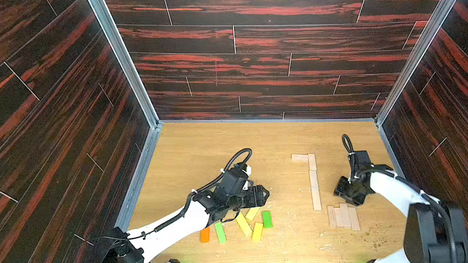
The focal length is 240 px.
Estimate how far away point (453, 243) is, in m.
0.384
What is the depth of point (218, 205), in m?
0.598
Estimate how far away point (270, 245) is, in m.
0.836
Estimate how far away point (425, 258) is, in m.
0.447
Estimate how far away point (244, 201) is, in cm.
70.9
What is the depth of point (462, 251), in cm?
44.6
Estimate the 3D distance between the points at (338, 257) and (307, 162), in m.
0.393
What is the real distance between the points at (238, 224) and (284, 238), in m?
0.176
